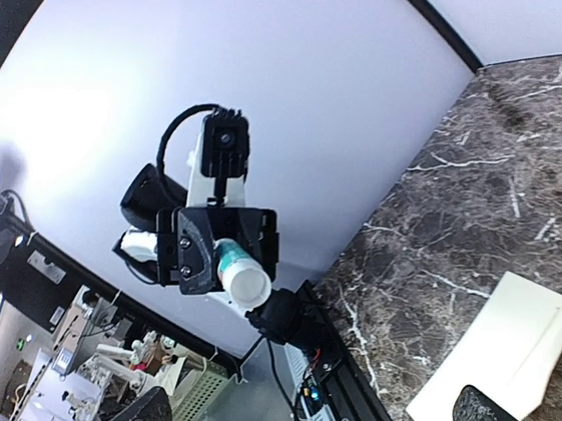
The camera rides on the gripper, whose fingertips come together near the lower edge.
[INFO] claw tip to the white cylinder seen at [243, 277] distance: 8 cm.
